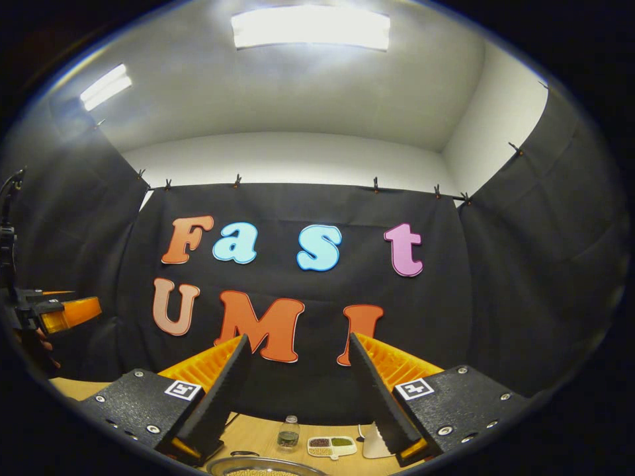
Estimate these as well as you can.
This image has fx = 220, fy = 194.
the spot at 135,318-the spot at 366,170 closer to camera	the spot at 135,318
farther from lens, the spot at 260,279 or the spot at 158,203	the spot at 158,203
depth of the spot at 218,293	0.738 m
Euclidean the spot at 260,279–the spot at 135,318	0.651 m
viewer distance to the spot at 298,375	0.599 m
point-to-point distance the spot at 218,293–the spot at 298,375	0.468 m
the spot at 158,203 → the spot at 457,172 length	2.842 m
